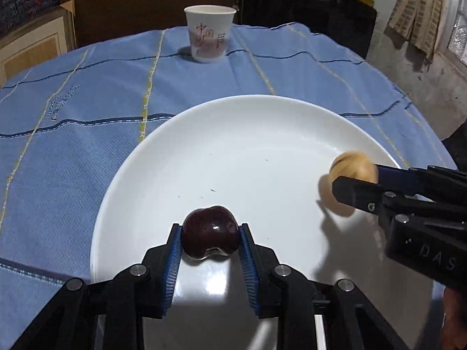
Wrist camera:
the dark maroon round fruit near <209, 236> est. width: 3.0 cm
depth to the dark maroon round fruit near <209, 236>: 10.6 cm
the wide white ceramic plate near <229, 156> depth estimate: 16.5 cm
